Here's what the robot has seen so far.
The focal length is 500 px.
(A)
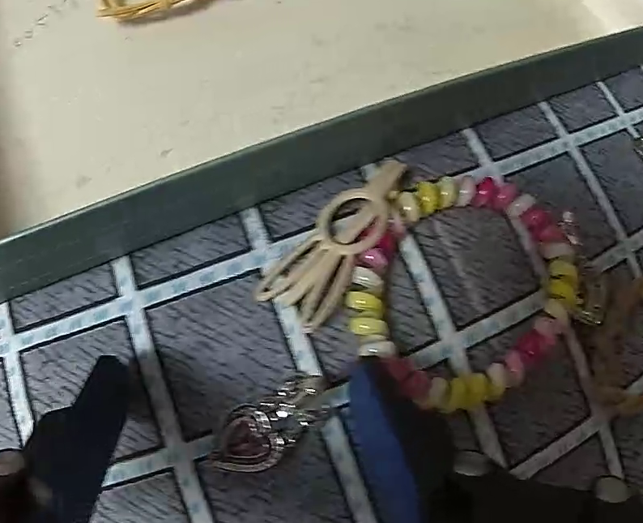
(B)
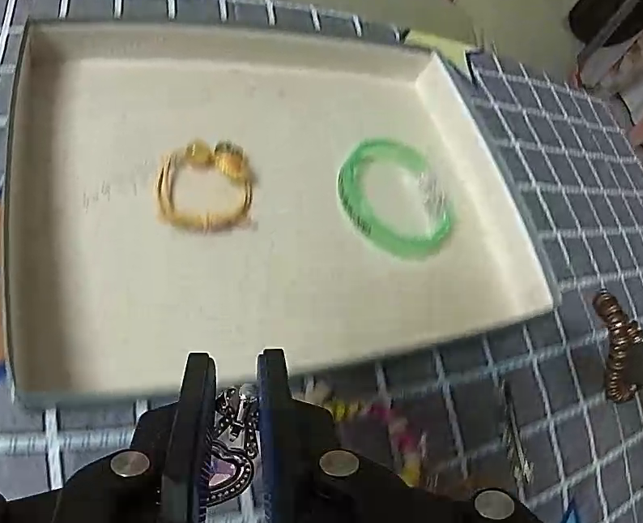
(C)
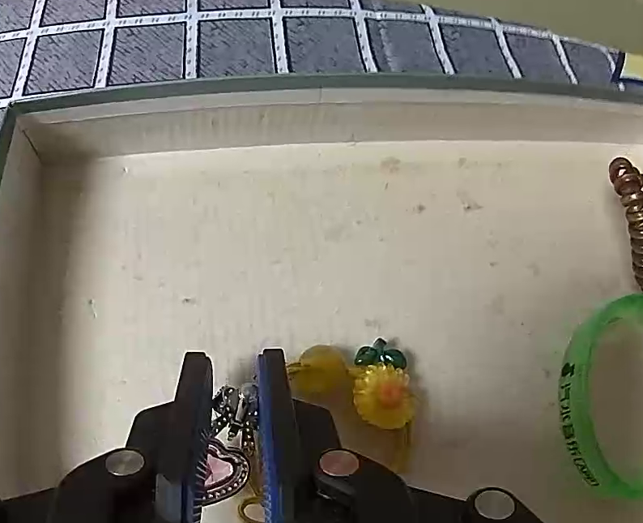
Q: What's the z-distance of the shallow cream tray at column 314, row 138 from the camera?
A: 0.175 m
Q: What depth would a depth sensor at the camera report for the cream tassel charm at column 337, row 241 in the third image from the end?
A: 0.139 m
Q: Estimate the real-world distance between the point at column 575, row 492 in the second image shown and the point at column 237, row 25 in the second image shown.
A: 0.363 m
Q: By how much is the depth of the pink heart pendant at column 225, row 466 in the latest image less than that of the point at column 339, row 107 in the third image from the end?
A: 0.031 m
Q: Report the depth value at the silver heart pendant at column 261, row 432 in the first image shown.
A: 0.122 m
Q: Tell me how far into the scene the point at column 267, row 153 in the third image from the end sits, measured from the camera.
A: 0.113 m
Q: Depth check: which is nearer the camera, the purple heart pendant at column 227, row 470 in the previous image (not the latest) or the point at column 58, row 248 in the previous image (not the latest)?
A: the purple heart pendant at column 227, row 470 in the previous image (not the latest)
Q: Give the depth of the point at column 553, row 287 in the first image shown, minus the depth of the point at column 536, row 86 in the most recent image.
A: -0.029 m
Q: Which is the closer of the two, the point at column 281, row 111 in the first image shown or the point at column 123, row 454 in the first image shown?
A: the point at column 123, row 454 in the first image shown
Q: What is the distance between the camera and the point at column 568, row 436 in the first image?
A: 0.130 m
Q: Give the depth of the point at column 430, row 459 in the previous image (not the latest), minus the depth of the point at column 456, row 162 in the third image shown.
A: 0.053 m
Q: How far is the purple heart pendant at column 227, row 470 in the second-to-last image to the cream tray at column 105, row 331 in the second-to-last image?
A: 0.107 m
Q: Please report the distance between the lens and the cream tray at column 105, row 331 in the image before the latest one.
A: 0.199 m
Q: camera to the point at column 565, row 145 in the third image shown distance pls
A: 0.200 m
